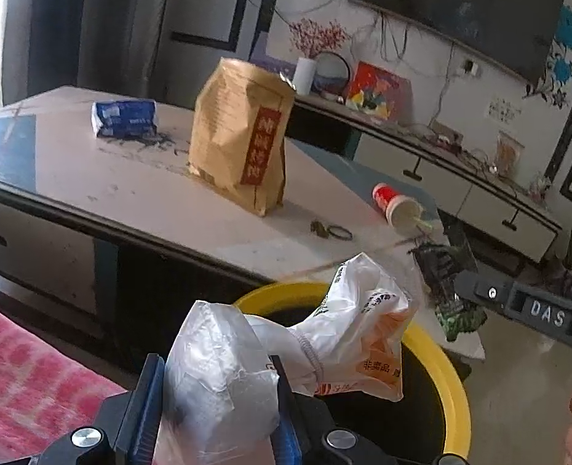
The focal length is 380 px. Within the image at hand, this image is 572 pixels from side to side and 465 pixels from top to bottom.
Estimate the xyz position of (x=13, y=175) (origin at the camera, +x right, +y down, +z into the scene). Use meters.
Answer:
(-0.513, -0.126, 0.583)

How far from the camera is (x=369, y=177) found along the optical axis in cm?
106.5

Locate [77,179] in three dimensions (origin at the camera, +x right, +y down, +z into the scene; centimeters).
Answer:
(-38.5, -10.9, 63.0)

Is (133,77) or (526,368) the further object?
(133,77)

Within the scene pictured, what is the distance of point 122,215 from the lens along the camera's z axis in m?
0.572

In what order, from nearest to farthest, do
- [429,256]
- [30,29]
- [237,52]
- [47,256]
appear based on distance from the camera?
[429,256] → [47,256] → [30,29] → [237,52]

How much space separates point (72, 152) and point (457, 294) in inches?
30.48

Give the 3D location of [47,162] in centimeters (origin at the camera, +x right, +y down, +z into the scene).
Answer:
(-47.6, -15.7, 65.2)

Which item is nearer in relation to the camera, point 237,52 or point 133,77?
point 133,77

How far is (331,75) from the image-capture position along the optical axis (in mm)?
2010

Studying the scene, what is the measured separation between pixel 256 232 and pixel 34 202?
0.397 m

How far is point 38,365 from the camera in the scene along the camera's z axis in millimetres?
182

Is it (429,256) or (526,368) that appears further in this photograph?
(526,368)

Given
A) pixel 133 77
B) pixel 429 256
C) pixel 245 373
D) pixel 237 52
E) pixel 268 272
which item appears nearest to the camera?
pixel 245 373

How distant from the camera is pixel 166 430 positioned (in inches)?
3.81

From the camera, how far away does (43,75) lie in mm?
1419

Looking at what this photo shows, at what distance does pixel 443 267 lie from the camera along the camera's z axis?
0.250 metres

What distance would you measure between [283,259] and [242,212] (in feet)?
0.447

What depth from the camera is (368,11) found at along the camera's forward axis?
1825 mm

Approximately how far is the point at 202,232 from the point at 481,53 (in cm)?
197.9

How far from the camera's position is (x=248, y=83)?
598 millimetres

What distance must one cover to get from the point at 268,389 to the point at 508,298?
0.503 ft

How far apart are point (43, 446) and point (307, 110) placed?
1.786 metres
